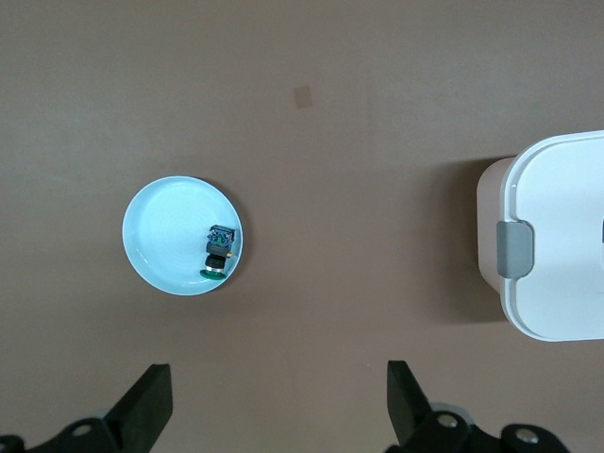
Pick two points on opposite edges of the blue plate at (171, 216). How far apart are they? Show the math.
Actual size ≈ 18.3 cm
Edge pixels: (183, 176), (183, 294)
Apparent size = 294 − 176 = 118 px
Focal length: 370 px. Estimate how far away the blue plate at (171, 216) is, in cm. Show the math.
Depth = focal length × actual size / apparent size = 370 × 18.3 / 118 = 57.4 cm
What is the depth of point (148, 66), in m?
0.530
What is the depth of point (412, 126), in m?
0.532
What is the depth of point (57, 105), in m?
0.544
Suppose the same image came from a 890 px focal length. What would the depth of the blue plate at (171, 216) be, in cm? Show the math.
Depth = focal length × actual size / apparent size = 890 × 18.3 / 118 = 138.0 cm
